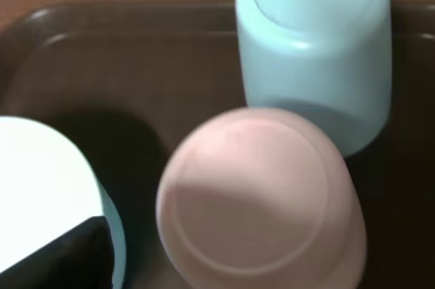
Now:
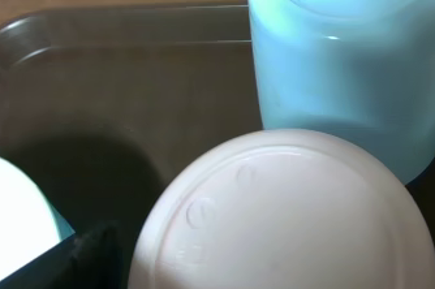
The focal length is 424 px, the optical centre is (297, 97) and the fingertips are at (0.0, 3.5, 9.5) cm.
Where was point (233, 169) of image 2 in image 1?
[225, 135]
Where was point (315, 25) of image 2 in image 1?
[284, 35]
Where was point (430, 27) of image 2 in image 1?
[367, 38]
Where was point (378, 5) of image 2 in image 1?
[329, 22]
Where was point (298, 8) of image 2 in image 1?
[272, 22]
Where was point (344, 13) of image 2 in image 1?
[305, 27]
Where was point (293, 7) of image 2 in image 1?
[268, 21]
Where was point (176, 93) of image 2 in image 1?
[176, 75]
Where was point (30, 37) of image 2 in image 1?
[51, 25]
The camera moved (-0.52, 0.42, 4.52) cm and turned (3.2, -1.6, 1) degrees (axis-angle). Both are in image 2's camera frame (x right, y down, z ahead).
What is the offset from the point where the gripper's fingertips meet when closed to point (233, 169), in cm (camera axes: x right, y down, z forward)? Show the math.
Same point in image 1: (225, 135)
Lens distortion: small, but the parallax is too slight for a reliable depth
Depth by eye ≈ 8.2 cm
Right of the camera = (x - centre x) * depth / focal length = (233 - 297) * 8.2 / 424 = -1.2 cm
Down from the camera = (y - centre y) * depth / focal length = (169 - 97) * 8.2 / 424 = 1.4 cm
Offset = (right, down, depth) - fingertips = (-1.2, 1.4, 8.2) - (0.0, 3.5, 9.5) = (-1.2, -2.1, -1.3) cm
Between the fingers? no
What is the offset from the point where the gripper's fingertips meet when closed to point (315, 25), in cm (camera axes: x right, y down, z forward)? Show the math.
Same point in image 1: (284, 35)
Lens distortion: small
Corrected for the turn = (284, 35) rotated by (-3.2, 1.6, -1) degrees = (295, 59)
Disparity in y = 59 - 25 = 34 px
Pixels from centre = 59 - 97 = -38 px
Depth = (focal length * move down - pixels from centre * move ahead) / disparity = (424 * 0.42 - (-38) * 4.52) / 34 = (178.08 - (-171.76)) / 34 = 349.84 / 34 = 10.3 cm
Right of the camera = (x - centre x) * depth / focal length = (315 - 297) * 10.3 / 424 = 0.4 cm
Down from the camera = (y - centre y) * depth / focal length = (25 - 97) * 10.3 / 424 = -1.7 cm
Offset = (right, down, depth) - fingertips = (0.4, -1.7, 10.3) - (0.0, 3.5, 9.5) = (0.4, -5.2, 0.8) cm
Between the fingers? no
